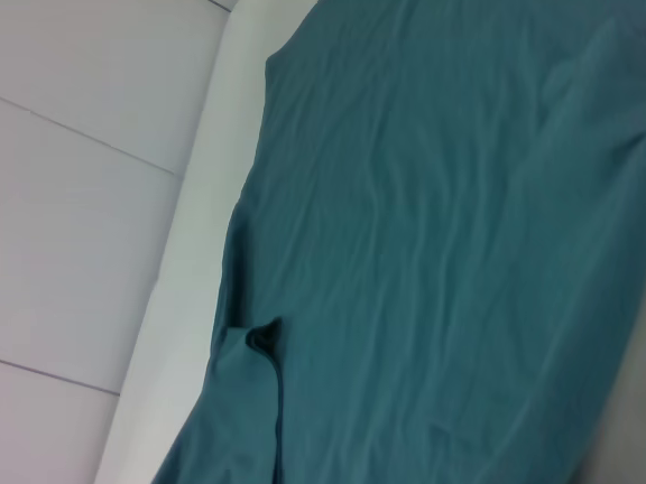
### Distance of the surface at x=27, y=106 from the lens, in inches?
42.4 in.

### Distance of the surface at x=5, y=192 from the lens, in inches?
39.9 in.

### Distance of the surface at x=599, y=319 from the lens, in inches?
10.7 in.

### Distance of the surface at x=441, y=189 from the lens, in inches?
16.1 in.

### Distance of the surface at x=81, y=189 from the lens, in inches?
42.4 in.

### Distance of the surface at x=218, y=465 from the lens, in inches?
21.6 in.

